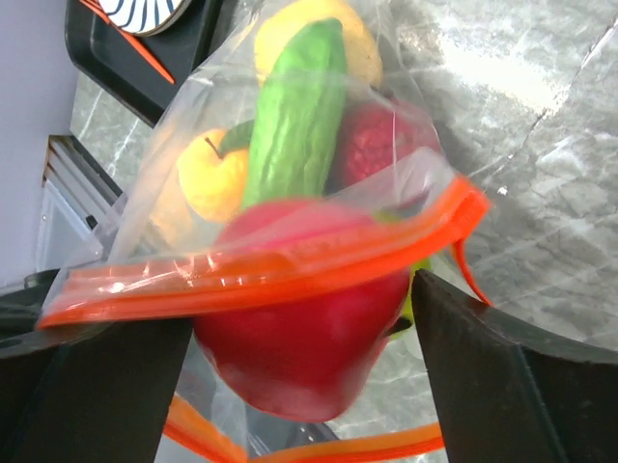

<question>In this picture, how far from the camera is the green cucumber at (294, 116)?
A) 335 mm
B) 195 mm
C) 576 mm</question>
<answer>B)</answer>
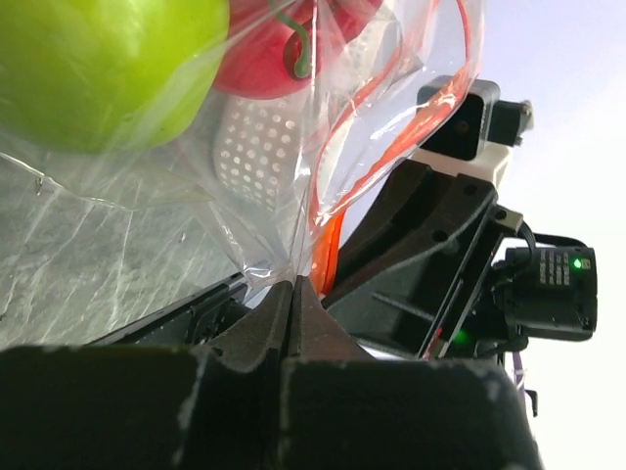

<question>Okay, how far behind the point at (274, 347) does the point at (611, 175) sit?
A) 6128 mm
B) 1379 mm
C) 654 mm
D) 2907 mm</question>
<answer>C)</answer>
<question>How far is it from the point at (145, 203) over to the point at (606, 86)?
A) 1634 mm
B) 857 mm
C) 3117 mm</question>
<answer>B)</answer>
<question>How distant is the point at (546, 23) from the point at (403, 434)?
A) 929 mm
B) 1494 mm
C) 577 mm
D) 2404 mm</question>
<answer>A)</answer>
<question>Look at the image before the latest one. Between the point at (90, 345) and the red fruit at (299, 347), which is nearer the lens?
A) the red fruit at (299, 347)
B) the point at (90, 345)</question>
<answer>B)</answer>
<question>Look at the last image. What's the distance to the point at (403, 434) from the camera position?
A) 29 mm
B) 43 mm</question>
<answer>A)</answer>
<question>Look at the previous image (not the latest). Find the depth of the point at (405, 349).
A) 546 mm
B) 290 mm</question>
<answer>B)</answer>
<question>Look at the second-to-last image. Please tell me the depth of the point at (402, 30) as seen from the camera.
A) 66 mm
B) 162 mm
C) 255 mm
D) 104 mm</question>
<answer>C)</answer>
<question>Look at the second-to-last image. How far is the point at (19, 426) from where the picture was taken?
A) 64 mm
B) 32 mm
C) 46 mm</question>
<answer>A)</answer>
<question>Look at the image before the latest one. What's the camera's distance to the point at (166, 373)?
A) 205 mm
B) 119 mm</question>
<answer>B)</answer>
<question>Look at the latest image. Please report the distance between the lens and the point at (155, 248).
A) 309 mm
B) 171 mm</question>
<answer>A)</answer>
